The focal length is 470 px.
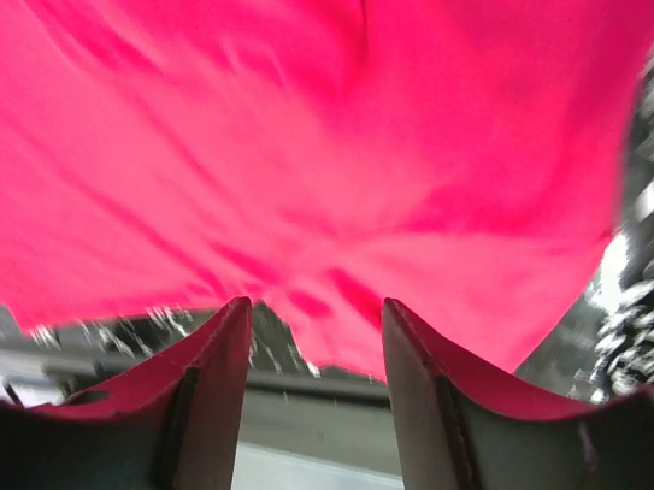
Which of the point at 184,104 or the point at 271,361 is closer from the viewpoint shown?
the point at 184,104

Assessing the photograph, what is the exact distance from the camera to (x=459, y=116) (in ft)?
0.583

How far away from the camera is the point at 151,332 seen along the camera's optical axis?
0.426 m

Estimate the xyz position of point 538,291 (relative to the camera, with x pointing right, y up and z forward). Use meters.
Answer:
(0.102, -0.023, 0.227)

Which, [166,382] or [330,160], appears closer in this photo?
[166,382]

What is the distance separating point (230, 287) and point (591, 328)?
214 mm

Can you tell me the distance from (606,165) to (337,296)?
0.154m

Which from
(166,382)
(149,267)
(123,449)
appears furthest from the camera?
(149,267)

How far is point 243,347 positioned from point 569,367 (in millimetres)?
201

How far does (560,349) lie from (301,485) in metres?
0.439

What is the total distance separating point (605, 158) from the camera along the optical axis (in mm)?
168

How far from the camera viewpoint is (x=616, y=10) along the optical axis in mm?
138

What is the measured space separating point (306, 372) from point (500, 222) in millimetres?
218

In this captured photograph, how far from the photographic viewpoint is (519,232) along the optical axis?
0.202 m

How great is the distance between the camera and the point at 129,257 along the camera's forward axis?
1.125 feet

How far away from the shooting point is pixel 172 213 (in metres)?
0.287

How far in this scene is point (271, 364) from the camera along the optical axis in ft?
1.248

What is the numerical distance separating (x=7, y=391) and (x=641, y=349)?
912mm

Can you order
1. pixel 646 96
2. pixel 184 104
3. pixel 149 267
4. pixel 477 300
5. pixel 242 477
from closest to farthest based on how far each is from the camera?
pixel 646 96
pixel 184 104
pixel 477 300
pixel 149 267
pixel 242 477

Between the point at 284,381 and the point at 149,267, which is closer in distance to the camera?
the point at 149,267

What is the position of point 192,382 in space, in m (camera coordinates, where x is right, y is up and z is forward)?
(-0.024, -0.024, 0.082)

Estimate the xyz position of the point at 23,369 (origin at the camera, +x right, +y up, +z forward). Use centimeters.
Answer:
(-45.1, -18.4, 68.6)

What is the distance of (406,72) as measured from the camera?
17.3 cm
